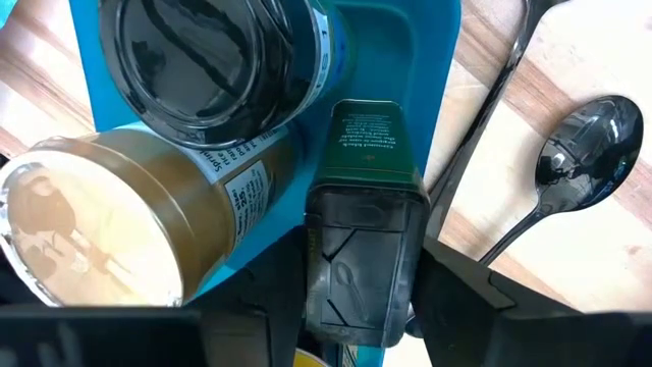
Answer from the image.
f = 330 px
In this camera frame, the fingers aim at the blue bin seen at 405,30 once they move up.
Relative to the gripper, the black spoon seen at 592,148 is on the right.
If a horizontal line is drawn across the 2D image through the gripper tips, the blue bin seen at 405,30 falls above it.
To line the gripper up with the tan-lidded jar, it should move 2.2 in to the left and 0.9 in up.
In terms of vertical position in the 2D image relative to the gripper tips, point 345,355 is further down.
